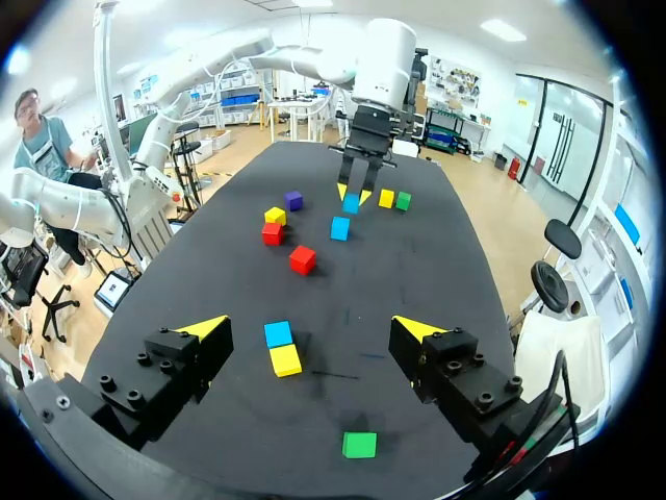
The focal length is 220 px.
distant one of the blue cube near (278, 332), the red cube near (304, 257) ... The red cube
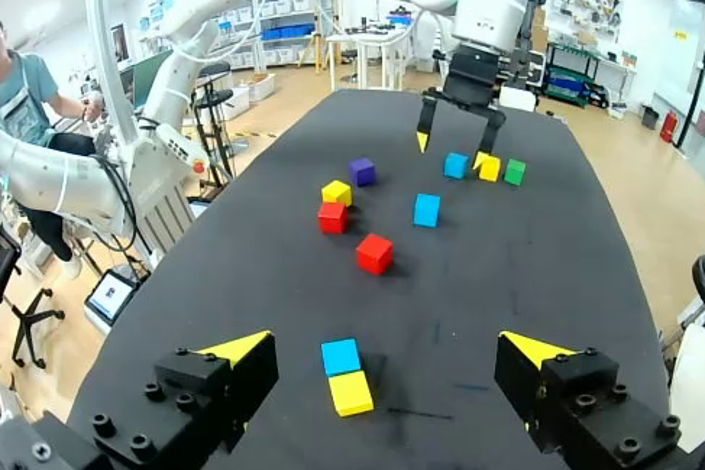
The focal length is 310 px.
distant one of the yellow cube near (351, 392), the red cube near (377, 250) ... The red cube
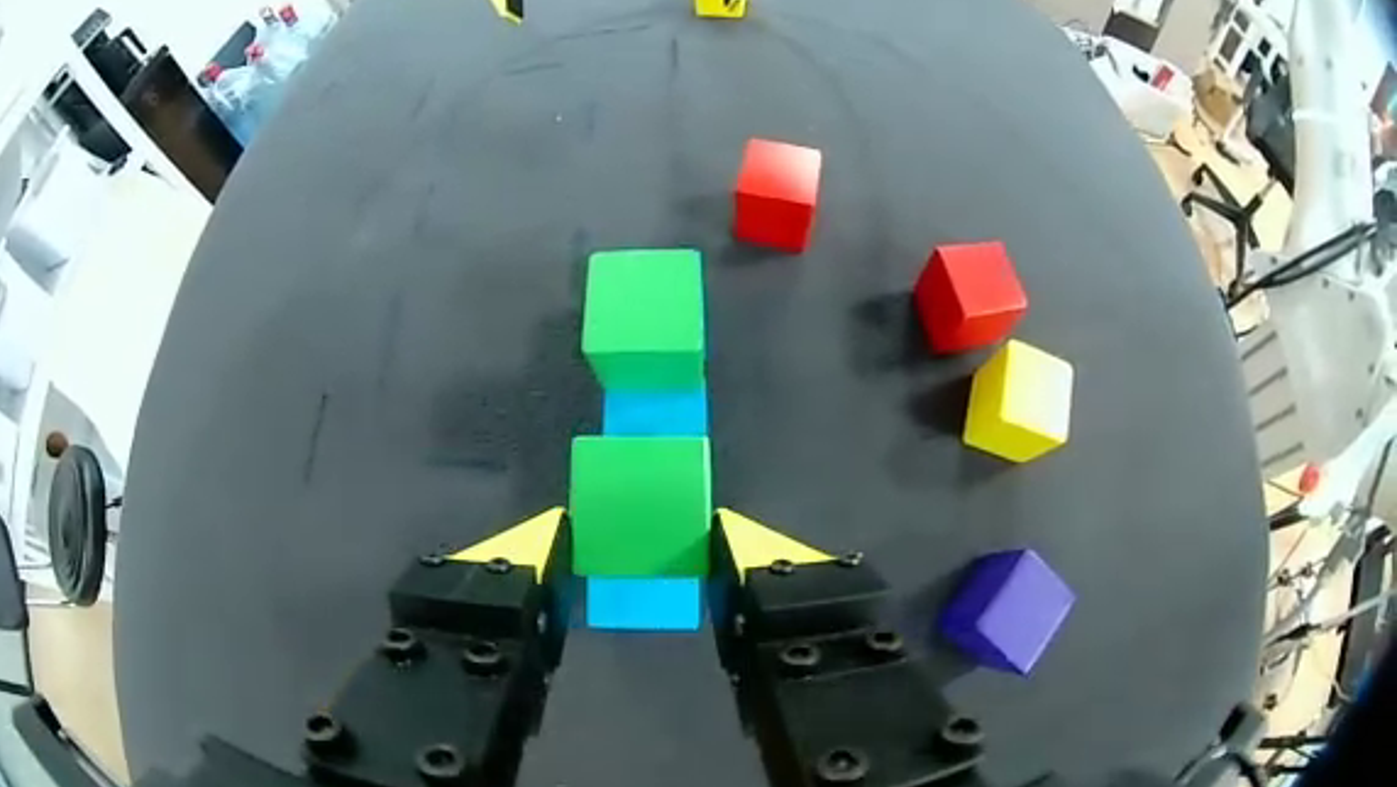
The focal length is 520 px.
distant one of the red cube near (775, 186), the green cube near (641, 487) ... The red cube
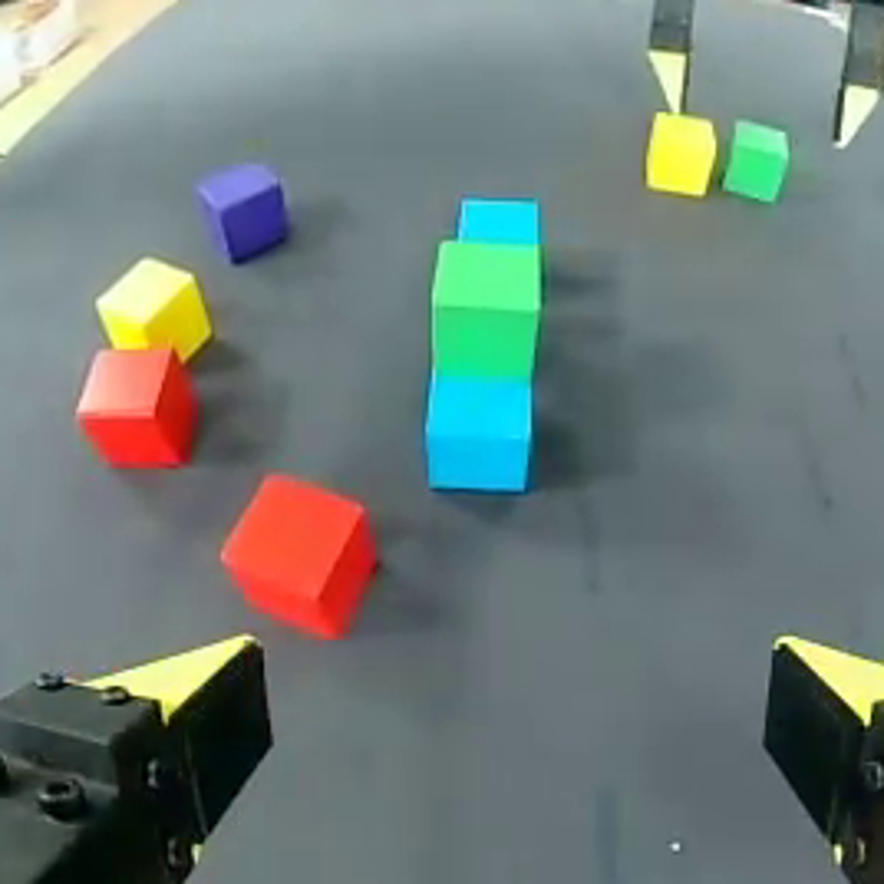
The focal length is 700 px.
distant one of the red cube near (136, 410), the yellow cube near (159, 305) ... The yellow cube
